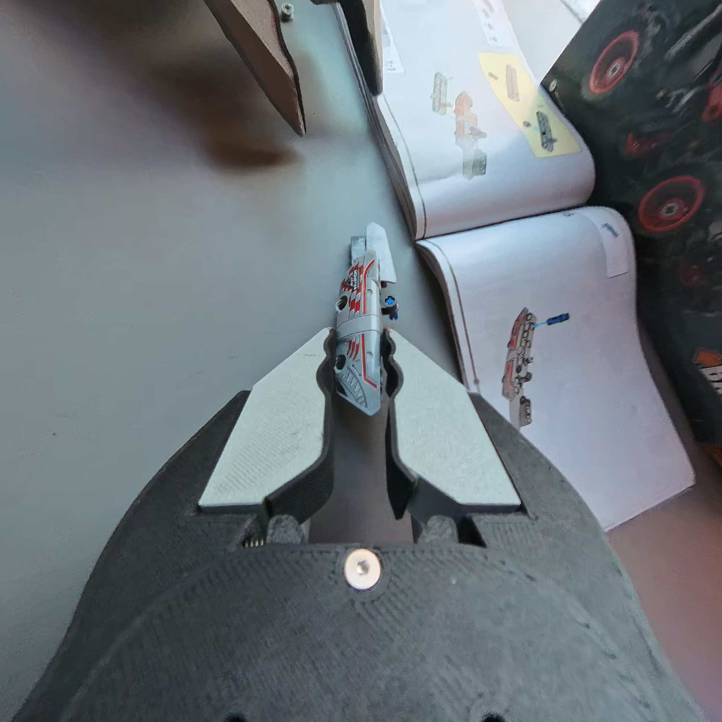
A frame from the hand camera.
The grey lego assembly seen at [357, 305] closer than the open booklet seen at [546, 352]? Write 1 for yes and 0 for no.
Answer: 1
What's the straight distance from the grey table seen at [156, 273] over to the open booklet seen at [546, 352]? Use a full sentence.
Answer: The distance from the grey table seen at [156, 273] to the open booklet seen at [546, 352] is 218 mm.
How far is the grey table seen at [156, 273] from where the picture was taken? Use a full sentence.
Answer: The estimated depth of the grey table seen at [156, 273] from the camera is 150 mm.
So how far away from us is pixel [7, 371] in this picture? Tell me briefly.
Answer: Pixel [7, 371] sits 132 mm from the camera.
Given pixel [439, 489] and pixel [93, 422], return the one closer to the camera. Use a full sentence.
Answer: Weighing pixel [439, 489] against pixel [93, 422] for camera distance, the nearer is pixel [439, 489].
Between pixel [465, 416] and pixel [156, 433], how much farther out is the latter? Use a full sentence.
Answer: Subtracting the depth of pixel [465, 416] from that of pixel [156, 433] gives 53 mm.
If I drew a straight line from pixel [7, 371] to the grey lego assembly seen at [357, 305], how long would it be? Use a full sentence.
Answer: distance from pixel [7, 371] to the grey lego assembly seen at [357, 305] is roughly 156 mm
